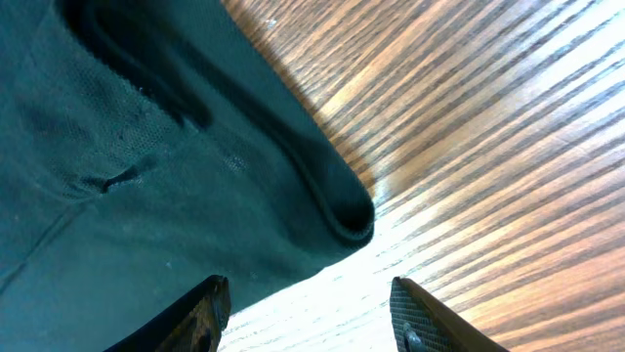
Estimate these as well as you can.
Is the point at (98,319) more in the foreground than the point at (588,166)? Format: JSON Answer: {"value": false}
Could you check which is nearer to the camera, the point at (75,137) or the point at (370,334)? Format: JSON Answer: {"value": "point at (75,137)"}
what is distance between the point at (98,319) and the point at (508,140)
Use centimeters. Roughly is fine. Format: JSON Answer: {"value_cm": 21}
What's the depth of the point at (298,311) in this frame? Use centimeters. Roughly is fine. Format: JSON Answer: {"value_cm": 15}
